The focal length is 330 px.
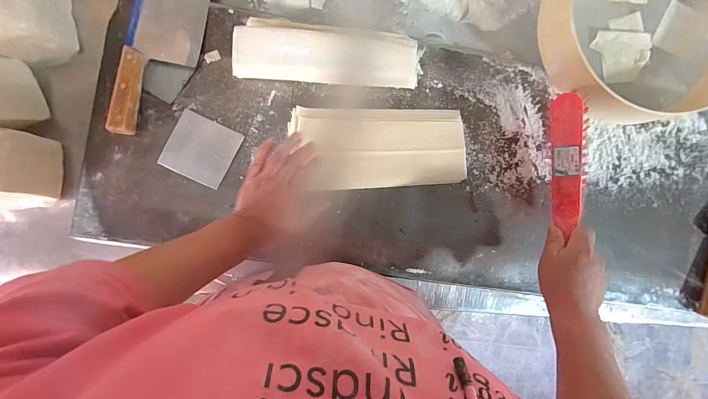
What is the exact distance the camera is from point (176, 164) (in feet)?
1.50

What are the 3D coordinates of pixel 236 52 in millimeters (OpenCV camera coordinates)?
(-153, -191, 429)

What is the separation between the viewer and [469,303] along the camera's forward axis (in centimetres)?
54.1

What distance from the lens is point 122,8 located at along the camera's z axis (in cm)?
46.4

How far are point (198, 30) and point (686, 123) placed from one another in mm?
800

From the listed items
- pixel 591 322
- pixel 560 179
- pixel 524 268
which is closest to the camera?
pixel 591 322

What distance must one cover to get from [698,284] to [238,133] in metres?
0.81

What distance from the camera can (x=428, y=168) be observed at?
19.53 inches

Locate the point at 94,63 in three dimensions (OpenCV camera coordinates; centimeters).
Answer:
(-37.9, -19.8, 48.2)

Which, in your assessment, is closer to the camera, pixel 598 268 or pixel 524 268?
pixel 598 268

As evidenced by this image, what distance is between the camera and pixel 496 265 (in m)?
0.52

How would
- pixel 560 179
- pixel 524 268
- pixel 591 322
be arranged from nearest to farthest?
1. pixel 591 322
2. pixel 560 179
3. pixel 524 268

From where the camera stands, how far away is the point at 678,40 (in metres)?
0.54

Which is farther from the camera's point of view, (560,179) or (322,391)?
(560,179)

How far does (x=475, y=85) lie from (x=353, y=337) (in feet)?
1.49

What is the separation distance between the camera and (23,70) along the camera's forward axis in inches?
17.25

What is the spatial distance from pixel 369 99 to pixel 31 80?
462 millimetres

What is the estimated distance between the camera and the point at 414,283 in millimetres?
530

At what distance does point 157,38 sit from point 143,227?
0.861ft

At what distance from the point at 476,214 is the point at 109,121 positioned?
52.9 centimetres

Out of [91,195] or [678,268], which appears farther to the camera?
[678,268]

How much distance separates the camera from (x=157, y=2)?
1.520 feet

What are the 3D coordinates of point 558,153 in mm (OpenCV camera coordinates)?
(280, -62, 448)
